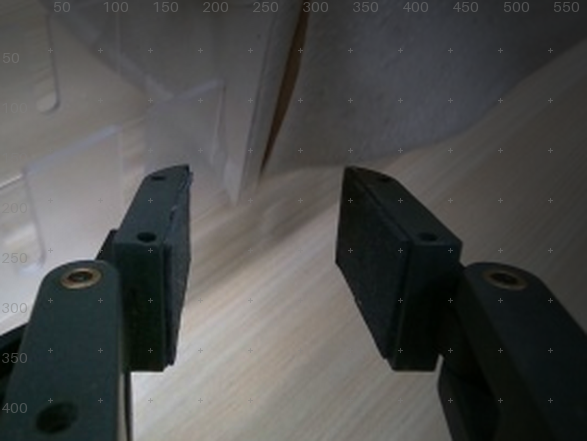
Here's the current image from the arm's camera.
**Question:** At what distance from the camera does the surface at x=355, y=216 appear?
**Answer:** 107 millimeters

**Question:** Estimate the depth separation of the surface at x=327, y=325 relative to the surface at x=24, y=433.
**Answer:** 135 millimeters

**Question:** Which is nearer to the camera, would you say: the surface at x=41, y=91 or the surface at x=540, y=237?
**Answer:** the surface at x=41, y=91

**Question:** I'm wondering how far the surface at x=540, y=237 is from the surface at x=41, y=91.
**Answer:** 227 millimeters

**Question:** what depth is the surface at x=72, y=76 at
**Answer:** 179 millimeters

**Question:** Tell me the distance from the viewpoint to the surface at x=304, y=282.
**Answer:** 189 millimeters

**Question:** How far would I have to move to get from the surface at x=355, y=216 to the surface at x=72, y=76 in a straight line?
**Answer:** 139 millimeters

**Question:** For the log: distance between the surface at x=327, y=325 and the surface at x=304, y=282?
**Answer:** 19 millimeters

